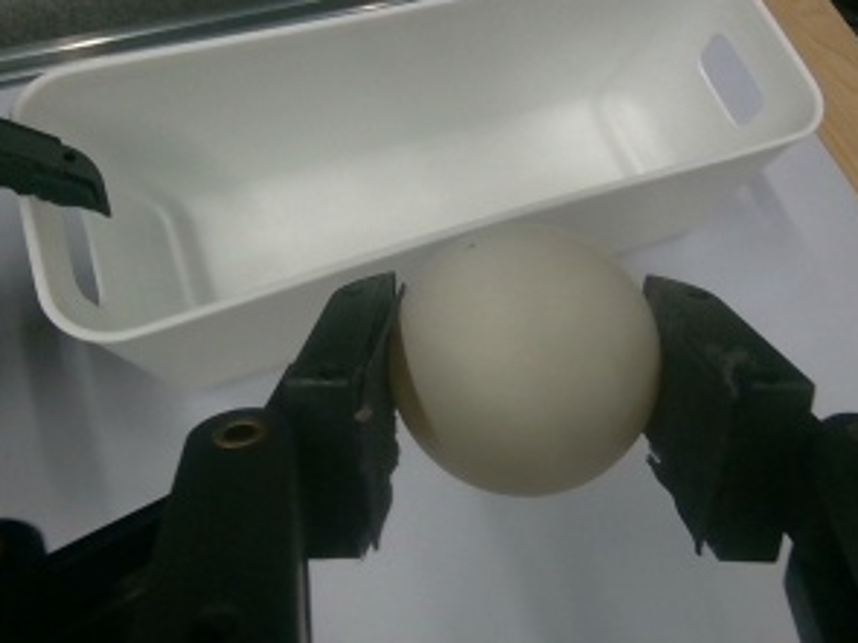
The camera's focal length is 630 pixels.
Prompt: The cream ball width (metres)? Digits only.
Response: 0.036

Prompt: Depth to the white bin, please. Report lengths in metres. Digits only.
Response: 0.310

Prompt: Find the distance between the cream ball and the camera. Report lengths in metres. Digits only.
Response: 0.084

